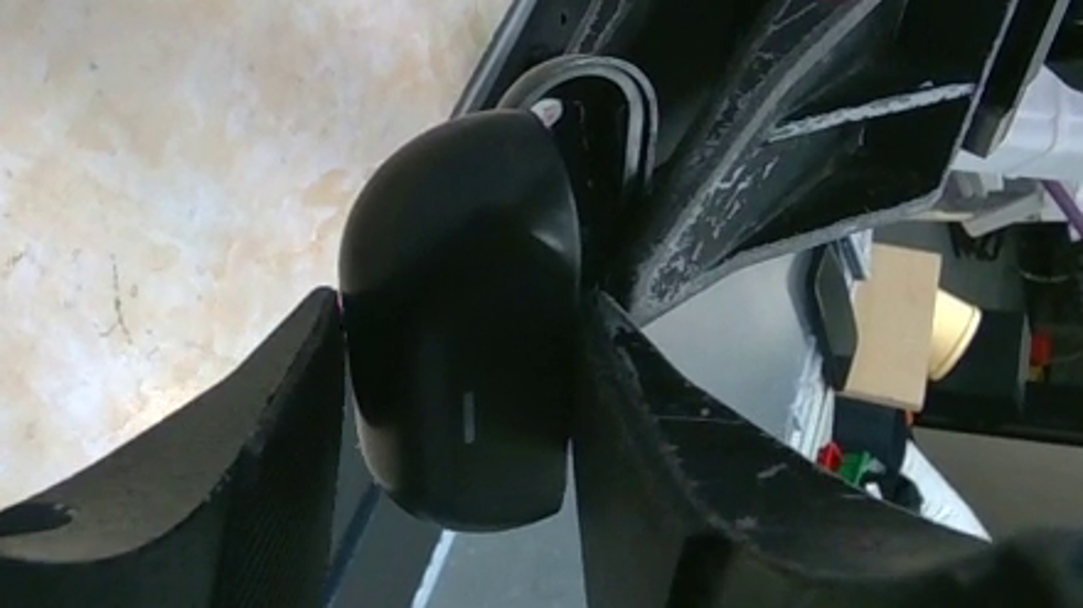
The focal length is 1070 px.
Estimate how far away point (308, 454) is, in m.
0.110
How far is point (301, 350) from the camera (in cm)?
11.9
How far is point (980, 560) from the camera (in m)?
0.041
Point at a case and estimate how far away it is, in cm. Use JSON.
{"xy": [461, 328], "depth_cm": 13.0}
